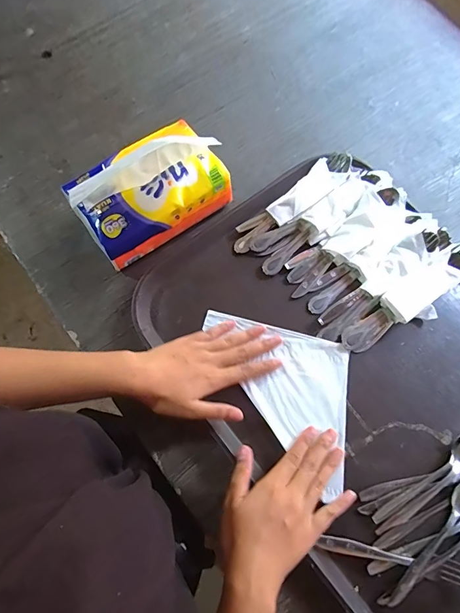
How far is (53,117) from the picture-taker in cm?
56.4

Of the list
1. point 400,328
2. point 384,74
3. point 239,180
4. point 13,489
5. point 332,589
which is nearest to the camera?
point 13,489

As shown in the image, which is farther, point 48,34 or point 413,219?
point 48,34

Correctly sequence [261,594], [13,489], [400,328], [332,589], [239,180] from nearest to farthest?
1. [13,489]
2. [261,594]
3. [332,589]
4. [400,328]
5. [239,180]

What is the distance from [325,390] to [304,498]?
11.9cm

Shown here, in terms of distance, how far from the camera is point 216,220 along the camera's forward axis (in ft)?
1.675

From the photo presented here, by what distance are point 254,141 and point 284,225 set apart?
0.151 m

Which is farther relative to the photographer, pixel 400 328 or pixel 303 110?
pixel 303 110

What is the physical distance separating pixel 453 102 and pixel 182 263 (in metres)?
0.457

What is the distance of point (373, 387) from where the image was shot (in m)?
0.432

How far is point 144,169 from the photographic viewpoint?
430 mm

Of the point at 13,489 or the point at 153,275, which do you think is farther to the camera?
the point at 153,275

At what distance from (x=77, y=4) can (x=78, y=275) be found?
46.5 cm

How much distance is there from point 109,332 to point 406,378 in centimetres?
35.6

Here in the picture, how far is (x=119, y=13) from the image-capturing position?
628mm

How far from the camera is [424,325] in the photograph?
45.8 cm

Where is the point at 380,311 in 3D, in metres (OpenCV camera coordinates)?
(0.179, 0.007, 0.457)

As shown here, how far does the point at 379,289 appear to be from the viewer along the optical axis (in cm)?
45.2

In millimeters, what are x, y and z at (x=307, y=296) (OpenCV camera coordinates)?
(94, -11, 468)

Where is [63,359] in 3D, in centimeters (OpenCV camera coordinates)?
(-16.3, 5.2, 36.2)

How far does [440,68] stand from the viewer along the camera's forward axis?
23.48 inches

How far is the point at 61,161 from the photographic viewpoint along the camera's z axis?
55.4 centimetres

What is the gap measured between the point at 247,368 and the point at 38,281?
288mm
